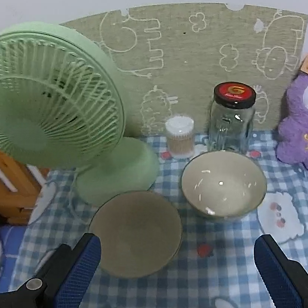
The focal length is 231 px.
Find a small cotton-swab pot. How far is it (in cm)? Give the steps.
Pixel: (179, 138)
Edge pixels: (179, 115), (180, 157)
Span in the image = √((180 − 179)² + (157 − 115)²) = 42 px
Real span ≈ 8.1 cm
Distance = focal length × real span ÷ span in the image = 231 × 8.1 ÷ 42 = 44.5 cm
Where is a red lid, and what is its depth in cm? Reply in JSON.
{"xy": [234, 95], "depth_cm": 35.2}
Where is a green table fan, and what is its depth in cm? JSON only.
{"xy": [48, 113], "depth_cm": 19.4}
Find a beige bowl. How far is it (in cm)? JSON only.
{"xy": [136, 232], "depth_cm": 31.6}
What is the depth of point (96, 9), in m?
0.298
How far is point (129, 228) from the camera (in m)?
0.326
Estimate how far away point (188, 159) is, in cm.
45.1
